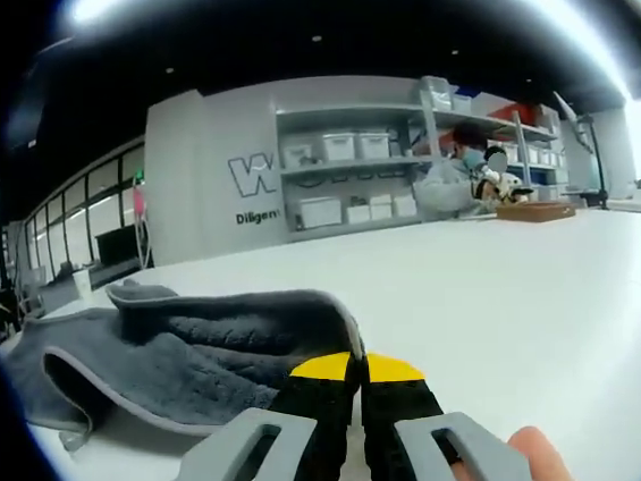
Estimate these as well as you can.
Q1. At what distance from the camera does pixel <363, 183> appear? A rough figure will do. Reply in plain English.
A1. Along the camera's viewing axis, pixel <363, 183> is 2.7 m out.

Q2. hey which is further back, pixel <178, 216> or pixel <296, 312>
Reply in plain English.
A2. For pixel <178, 216> versus pixel <296, 312>, the deeper object is pixel <178, 216>.

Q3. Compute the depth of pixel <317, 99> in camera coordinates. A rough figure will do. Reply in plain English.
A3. The camera sees pixel <317, 99> at a depth of 2.5 m.

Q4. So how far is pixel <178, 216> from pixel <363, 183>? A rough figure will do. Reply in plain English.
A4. The real-world distance between pixel <178, 216> and pixel <363, 183> is approximately 2.2 m.

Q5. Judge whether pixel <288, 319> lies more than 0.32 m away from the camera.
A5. no

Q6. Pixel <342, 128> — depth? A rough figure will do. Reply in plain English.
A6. Relative to the camera, pixel <342, 128> sits at a depth of 2.6 m.

